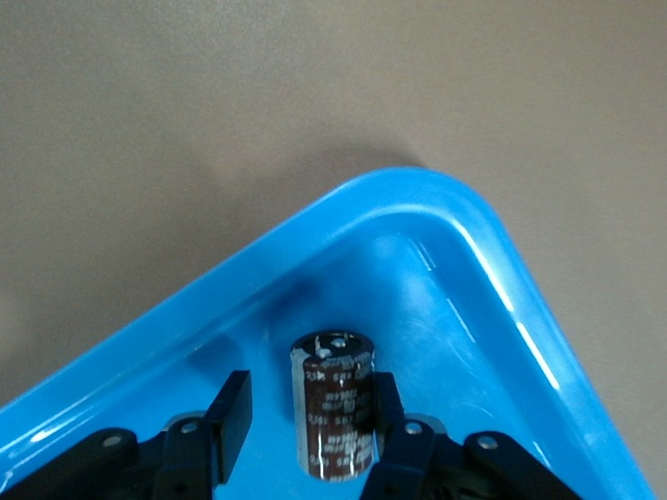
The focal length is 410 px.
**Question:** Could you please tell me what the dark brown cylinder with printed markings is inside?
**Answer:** The dark brown cylinder is inside a blue tray.

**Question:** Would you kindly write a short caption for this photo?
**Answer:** A robot gripper reaches for a dark brown capacitor in a shiny blue tray.

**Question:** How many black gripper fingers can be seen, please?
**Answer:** Two fingers.

**Question:** Please tell me whether the dark brown capacitor near (335, 406) or the tray floor near (438, 311) is farther from the camera. Tell me briefly.
**Answer:** Looks like the tray floor.

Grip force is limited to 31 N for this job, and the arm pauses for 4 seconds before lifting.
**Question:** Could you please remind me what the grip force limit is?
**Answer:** The grip force limit is 31 N.

